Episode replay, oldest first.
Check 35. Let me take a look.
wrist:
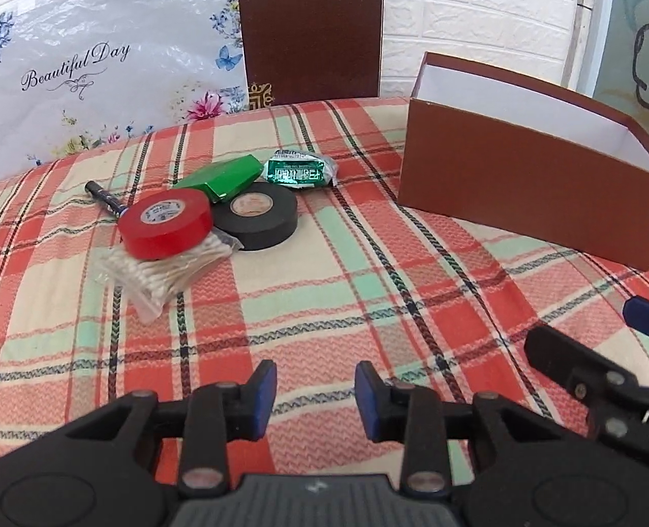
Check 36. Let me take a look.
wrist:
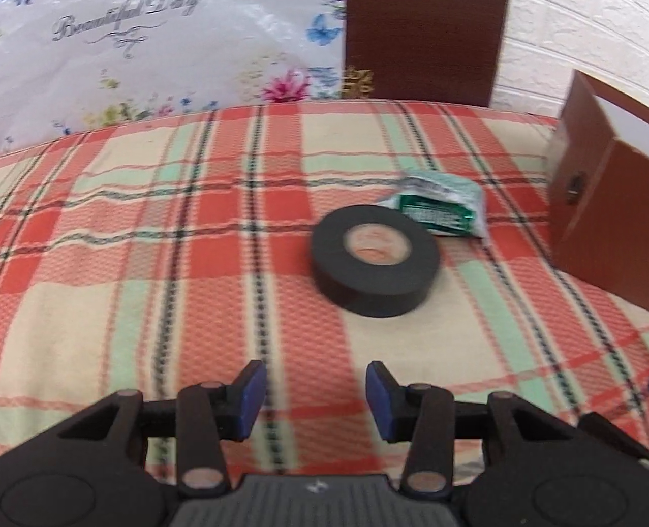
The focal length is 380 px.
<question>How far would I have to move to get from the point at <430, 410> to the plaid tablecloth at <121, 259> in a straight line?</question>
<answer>around 19.8 centimeters</answer>
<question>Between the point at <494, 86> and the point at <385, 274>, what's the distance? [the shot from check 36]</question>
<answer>around 37.9 centimeters</answer>
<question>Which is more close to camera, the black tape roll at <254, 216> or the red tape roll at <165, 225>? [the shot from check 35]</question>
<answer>the red tape roll</answer>
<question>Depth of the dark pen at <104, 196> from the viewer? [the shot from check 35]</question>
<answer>around 32.3 centimeters</answer>
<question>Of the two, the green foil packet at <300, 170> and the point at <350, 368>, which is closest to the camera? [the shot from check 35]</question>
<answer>the point at <350, 368></answer>
